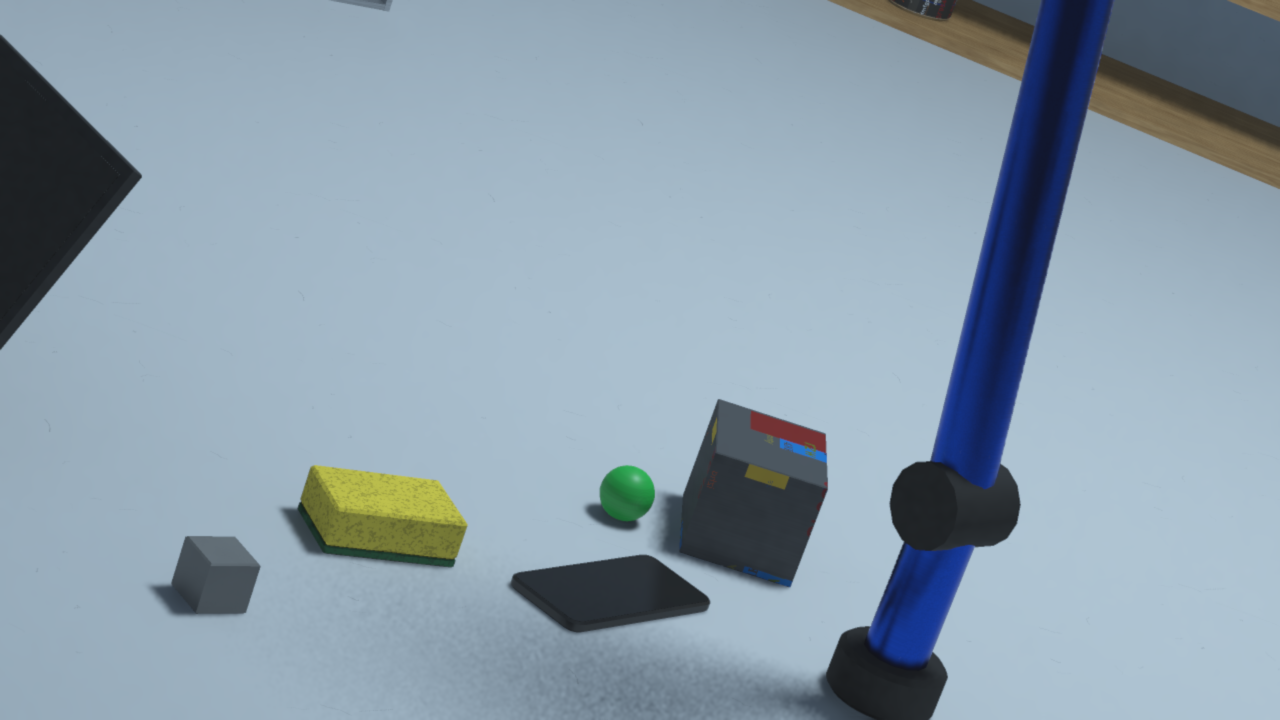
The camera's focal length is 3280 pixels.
> Depth-wise, which is further back, the box at <754, 493> or the cube at <215, 574>?
The box.
> Looking at this photo, what's the depth of the sponge at <381, 516> in metres?
2.14 meters.
> Measure the straight-line distance from the box at <754, 493> to the spot at pixel <906, 522>. (Unit: metres)
0.18 meters.
> How far away from the viewer does the spot at pixel <906, 522> sit in metres?
2.15 meters.
